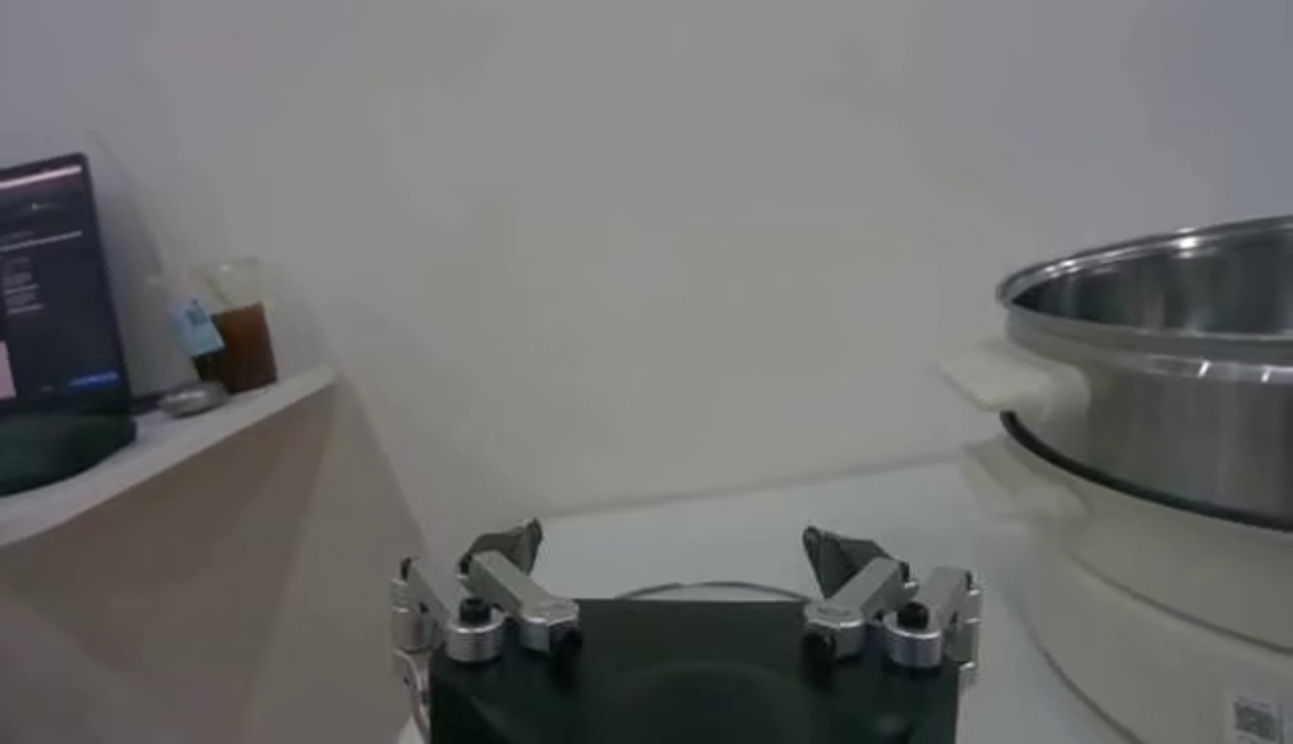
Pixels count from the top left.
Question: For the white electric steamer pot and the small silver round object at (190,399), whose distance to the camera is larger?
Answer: small silver round object

